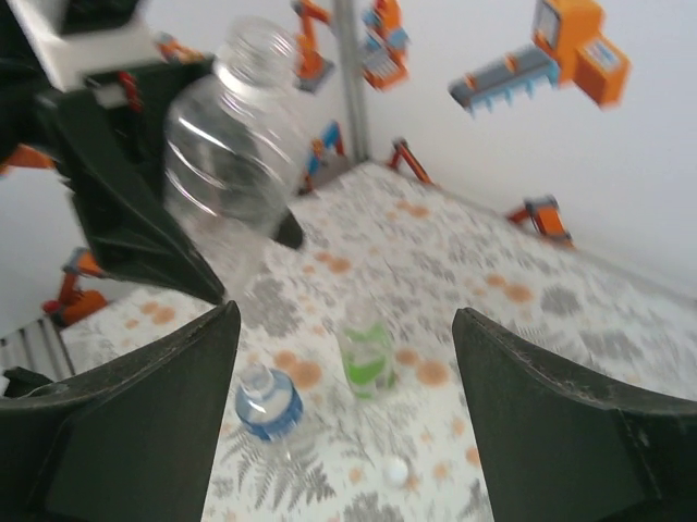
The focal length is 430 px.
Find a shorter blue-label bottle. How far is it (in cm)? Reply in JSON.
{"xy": [267, 404], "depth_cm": 42.2}
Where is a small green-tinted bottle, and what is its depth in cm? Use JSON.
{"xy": [365, 348], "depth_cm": 47.4}
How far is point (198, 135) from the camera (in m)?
0.186
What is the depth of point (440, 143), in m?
0.859
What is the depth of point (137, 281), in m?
0.238
